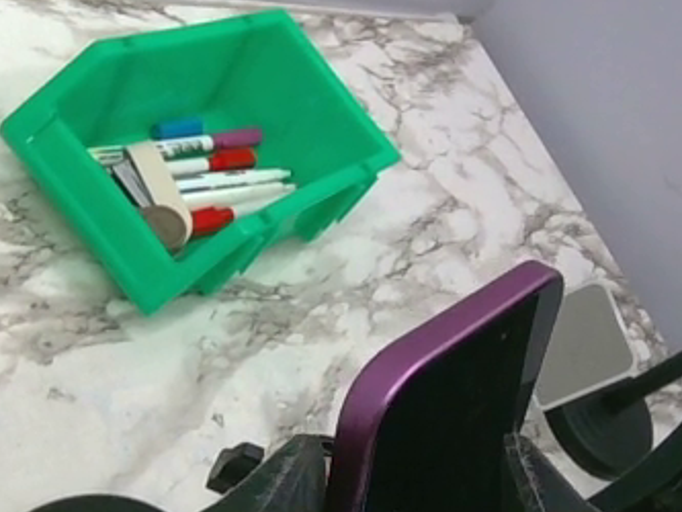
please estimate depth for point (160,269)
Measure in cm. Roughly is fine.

approx. 41cm

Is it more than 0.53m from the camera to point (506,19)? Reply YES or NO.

YES

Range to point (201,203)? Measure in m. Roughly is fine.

approx. 0.49m

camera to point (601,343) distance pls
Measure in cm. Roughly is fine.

approx. 47cm

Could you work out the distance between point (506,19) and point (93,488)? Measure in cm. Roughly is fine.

approx. 64cm

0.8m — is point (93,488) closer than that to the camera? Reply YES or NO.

YES

